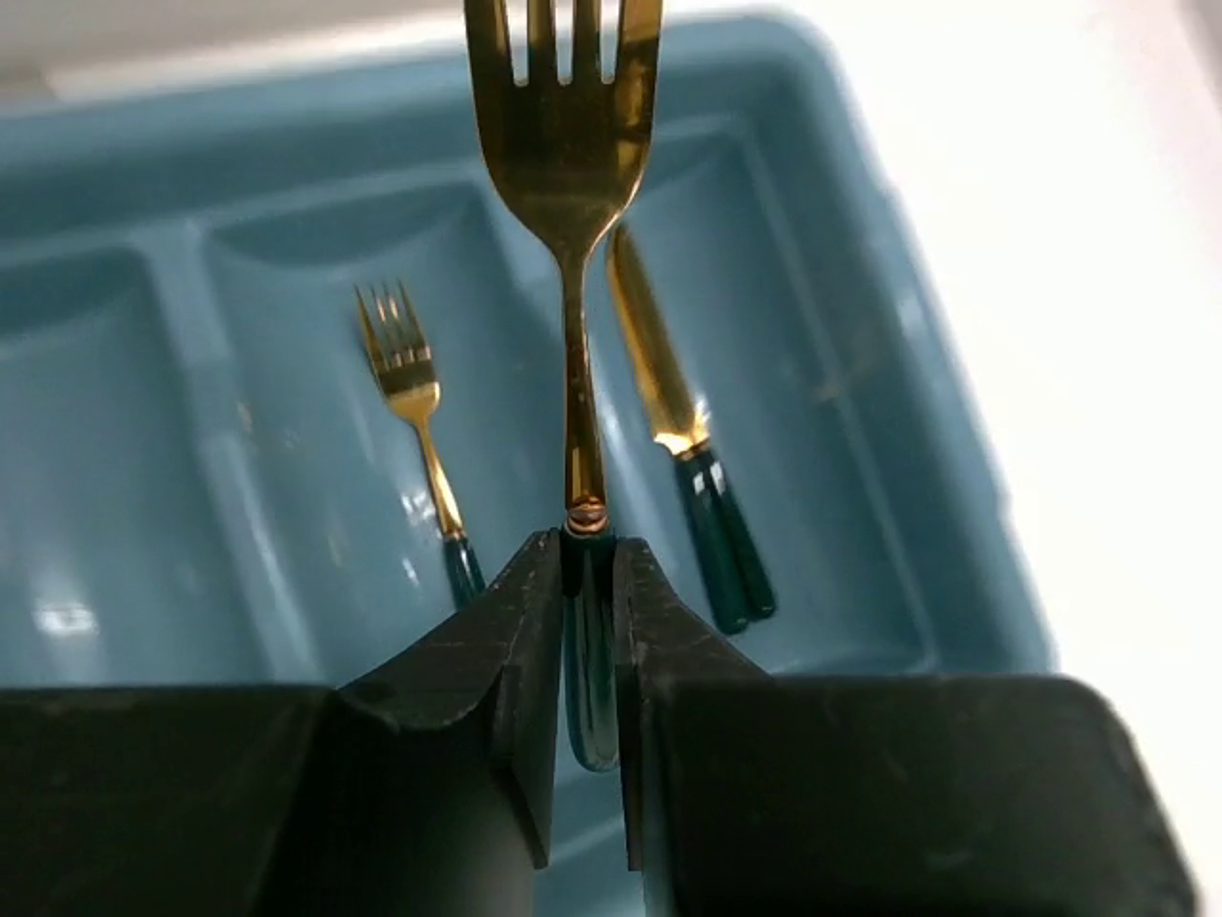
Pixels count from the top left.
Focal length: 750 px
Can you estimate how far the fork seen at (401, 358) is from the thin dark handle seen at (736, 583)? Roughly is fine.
approximately 17 centimeters

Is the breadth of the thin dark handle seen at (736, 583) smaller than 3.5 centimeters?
yes

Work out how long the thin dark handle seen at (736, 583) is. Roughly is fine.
approximately 8 centimeters

